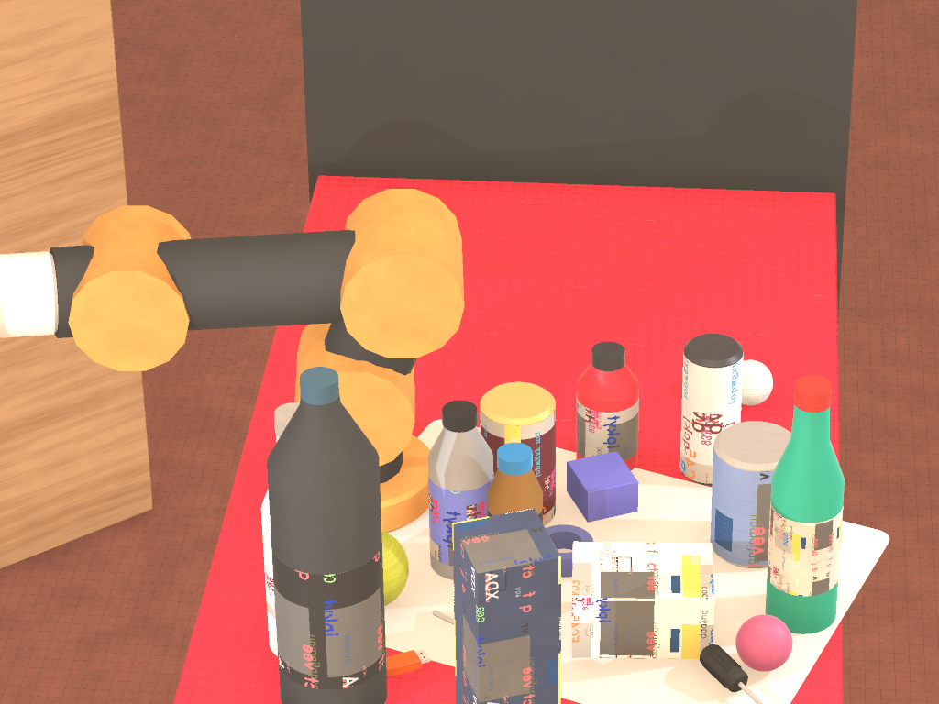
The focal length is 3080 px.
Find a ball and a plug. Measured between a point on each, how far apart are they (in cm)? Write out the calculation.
Ball: at (764, 643), depth ≈ 252.3 cm
Plug: at (405, 662), depth ≈ 255.5 cm
Offset in the image plane ≈ 29.5 cm
Depth offset = 255.5 - 252.3 = 3.2 cm
Distance = sqrt(offset in the image plane^2 + depth offset^2) = sqrt(29.5^2 + 3.2^2) = 29.7 cm
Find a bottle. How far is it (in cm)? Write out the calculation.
Pixel: (456, 479)
Edges: (428, 489), (487, 489)
Size in pixels = 487 - 428 = 59 px
Real size ≈ 5.0 cm
Distance from the camera = focal length * real size / size in pixels = 3080 * 5.0 / 59 = 261.0 cm
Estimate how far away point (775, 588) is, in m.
2.583
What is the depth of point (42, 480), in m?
4.228
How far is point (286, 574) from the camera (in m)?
2.429
